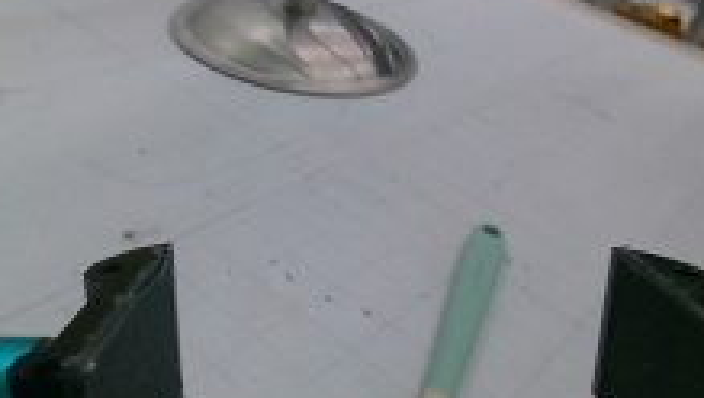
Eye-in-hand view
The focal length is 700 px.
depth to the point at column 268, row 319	229 mm.
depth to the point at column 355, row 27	451 mm.
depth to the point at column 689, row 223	344 mm.
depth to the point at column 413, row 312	247 mm.
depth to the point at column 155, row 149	301 mm.
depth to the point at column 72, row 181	270 mm.
